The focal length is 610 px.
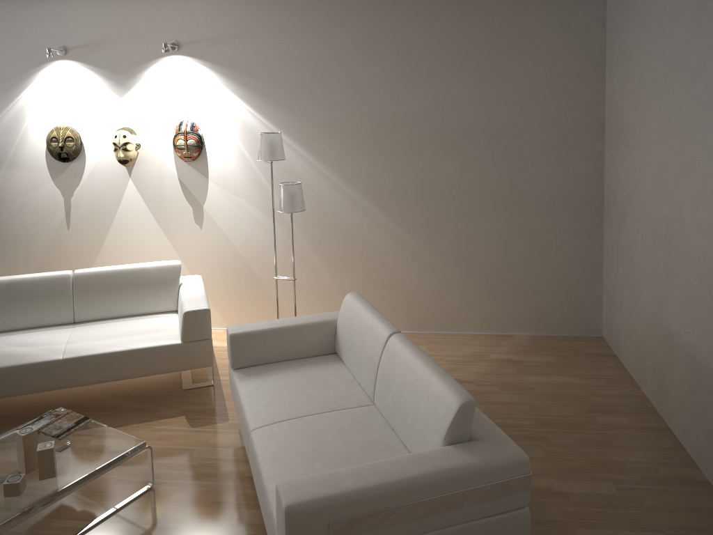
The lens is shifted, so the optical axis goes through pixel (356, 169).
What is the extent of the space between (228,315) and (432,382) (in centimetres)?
303

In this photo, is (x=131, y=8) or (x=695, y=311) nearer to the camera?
(x=695, y=311)

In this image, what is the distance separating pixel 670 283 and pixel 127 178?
4081 mm

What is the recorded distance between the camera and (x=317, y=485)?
2025 mm

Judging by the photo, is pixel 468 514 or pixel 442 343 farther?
pixel 442 343

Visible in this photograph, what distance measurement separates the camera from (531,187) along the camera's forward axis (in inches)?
185

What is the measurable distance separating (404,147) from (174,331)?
2.16 m

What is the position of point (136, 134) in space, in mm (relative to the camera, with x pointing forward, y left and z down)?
(5057, 1822, -297)

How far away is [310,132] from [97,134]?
181 centimetres

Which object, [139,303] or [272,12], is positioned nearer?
[139,303]

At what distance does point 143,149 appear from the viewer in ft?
16.6

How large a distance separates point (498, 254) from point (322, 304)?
1484 mm

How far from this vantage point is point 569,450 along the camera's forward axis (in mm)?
3208

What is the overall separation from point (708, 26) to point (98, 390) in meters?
4.17

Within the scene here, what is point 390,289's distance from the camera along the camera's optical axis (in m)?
4.93

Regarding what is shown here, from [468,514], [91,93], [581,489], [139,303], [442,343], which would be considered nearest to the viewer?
[468,514]

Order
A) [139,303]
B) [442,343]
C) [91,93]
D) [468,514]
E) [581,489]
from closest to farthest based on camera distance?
[468,514] → [581,489] → [139,303] → [442,343] → [91,93]

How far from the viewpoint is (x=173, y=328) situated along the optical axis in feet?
13.4

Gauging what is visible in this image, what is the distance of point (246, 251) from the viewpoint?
505 cm

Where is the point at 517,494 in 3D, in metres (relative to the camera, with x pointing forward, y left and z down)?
(2.18, -0.58, 1.16)

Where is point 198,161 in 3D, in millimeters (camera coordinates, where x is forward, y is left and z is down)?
(5015, 1297, -65)

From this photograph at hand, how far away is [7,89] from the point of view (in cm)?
516

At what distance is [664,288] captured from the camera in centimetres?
345
